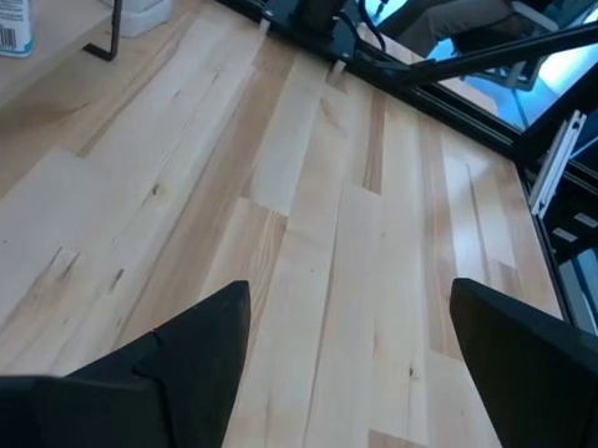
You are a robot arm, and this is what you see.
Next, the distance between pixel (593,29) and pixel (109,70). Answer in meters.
0.531 meters

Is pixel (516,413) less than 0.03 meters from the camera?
nope

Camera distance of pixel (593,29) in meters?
0.460 meters

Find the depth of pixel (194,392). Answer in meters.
0.070 meters

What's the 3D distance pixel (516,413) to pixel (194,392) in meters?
0.061 meters

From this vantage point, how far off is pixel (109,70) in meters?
0.356 meters

